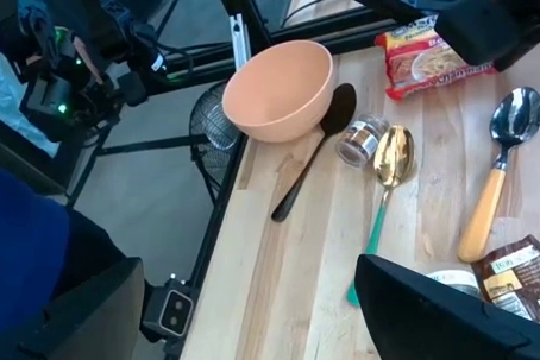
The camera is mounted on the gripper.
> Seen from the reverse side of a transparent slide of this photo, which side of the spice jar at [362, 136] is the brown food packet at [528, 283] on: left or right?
left
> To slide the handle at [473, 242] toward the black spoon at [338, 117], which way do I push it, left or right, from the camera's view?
left
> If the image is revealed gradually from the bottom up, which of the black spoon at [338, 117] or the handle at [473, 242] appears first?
the handle
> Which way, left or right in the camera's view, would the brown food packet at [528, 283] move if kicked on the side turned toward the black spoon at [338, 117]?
right
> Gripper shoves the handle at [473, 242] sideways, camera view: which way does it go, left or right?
right
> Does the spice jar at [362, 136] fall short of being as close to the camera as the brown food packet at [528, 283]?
yes
